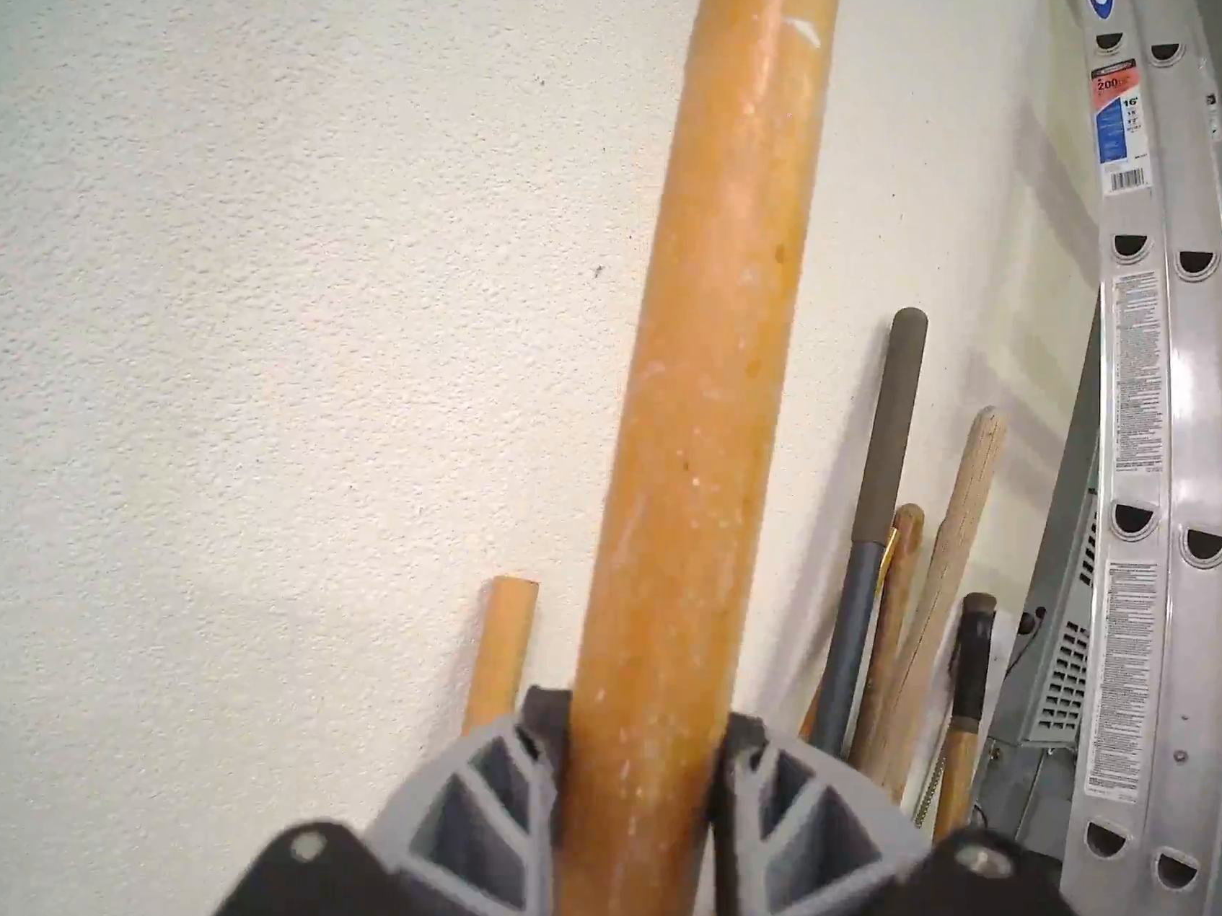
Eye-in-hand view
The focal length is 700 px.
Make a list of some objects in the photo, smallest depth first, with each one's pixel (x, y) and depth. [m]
1. wooden tool handle: [508, 617], 0.439 m
2. wooden tool handle: [922, 657], 0.611 m
3. black tool handle: [842, 671], 0.623 m
4. gray tool handle: [875, 510], 0.642 m
5. wooden tool handle: [908, 519], 0.746 m
6. wooden tool handle: [972, 650], 0.875 m
7. black tool handle: [972, 650], 0.875 m

